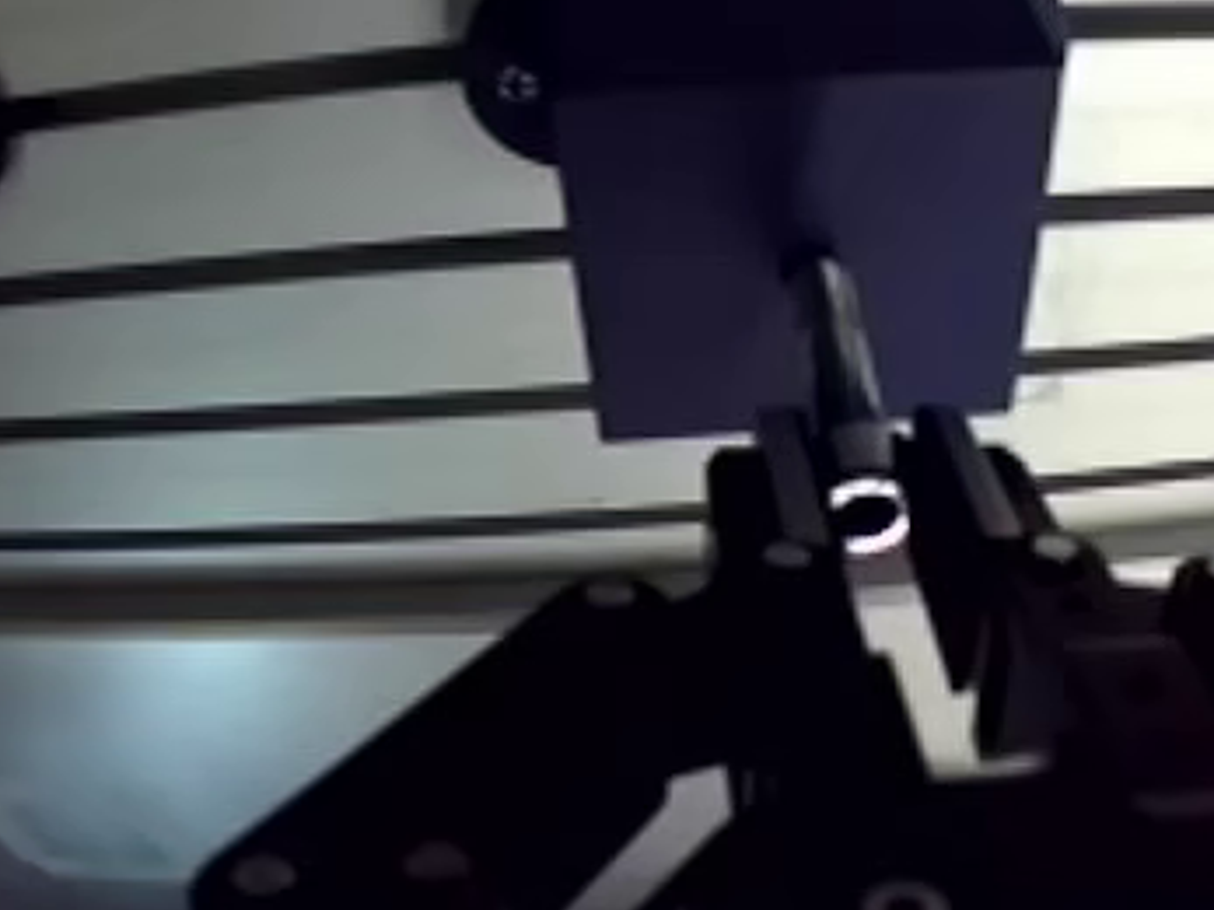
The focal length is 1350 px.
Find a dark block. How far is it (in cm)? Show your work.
Pixel: (806, 47)
Edge pixels: (562, 163), (1050, 131)
Size in the image = √((1050 − 562)² + (163 − 131)²) = 489 px
Physical size ≈ 7.3 cm
Distance from the camera = focal length × physical size / size in the image = 1350 × 7.3 / 489 = 20.2 cm
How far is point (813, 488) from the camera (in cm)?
15.3
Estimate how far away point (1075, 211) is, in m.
0.296
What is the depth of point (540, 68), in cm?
25.0
